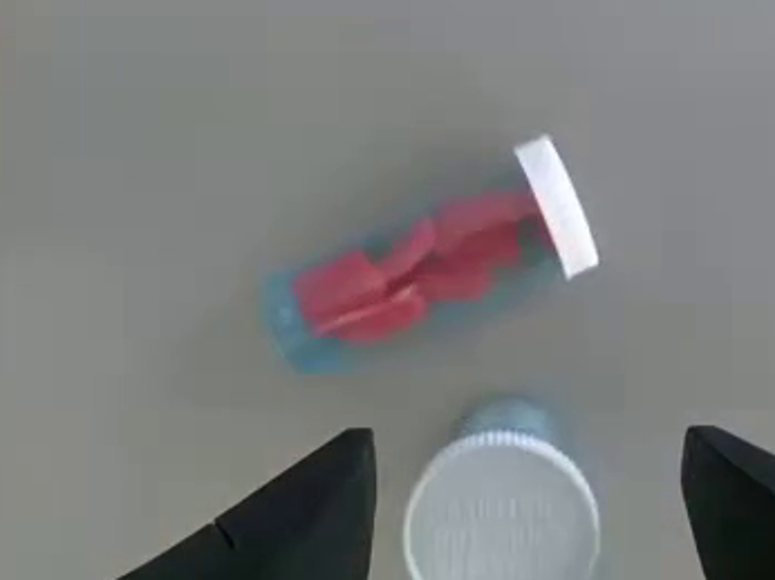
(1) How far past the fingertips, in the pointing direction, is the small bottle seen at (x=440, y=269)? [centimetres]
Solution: About 3.8 centimetres along the axis.
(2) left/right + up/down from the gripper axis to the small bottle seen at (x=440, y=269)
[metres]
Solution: The gripper should go 0.018 metres to the left and 0.020 metres up.
